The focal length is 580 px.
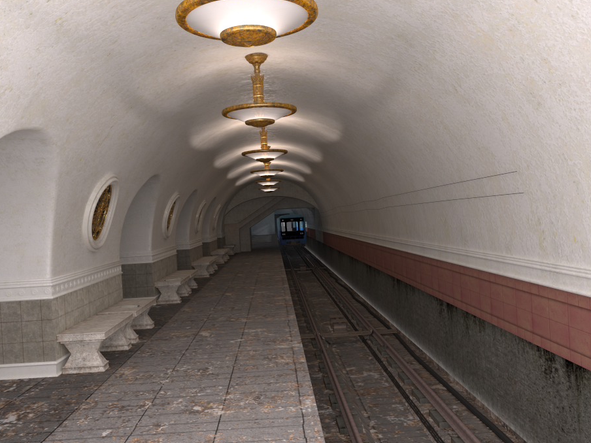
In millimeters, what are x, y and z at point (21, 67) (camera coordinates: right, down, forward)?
(-2271, -1275, 4769)

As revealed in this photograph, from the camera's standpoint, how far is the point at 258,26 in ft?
12.9

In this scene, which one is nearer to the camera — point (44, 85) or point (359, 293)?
point (44, 85)

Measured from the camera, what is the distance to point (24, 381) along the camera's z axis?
700cm

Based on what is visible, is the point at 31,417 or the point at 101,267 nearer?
the point at 31,417

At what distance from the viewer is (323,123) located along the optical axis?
12.1 m

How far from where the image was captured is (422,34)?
18.6ft

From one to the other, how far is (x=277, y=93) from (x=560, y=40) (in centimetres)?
641

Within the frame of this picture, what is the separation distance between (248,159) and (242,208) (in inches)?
510

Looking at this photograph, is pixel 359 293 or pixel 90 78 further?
pixel 359 293

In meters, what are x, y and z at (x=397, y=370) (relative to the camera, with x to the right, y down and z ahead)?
(1.82, 2.67, 10.40)

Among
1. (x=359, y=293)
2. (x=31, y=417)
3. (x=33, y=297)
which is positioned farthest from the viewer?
(x=359, y=293)

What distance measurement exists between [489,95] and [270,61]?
3.39m

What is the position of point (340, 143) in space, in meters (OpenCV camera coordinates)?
(1.03, -1.78, 13.24)

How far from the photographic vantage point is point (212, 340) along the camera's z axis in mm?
8872

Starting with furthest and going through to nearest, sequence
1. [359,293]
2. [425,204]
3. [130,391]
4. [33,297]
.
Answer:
1. [359,293]
2. [425,204]
3. [33,297]
4. [130,391]

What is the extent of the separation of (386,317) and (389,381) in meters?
5.47

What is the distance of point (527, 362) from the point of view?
681 centimetres

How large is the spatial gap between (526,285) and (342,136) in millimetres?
6635

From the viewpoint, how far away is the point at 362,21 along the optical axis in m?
6.01

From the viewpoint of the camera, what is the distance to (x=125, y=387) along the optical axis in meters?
6.55

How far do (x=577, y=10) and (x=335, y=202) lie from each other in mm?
19187

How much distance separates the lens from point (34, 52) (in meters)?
4.75
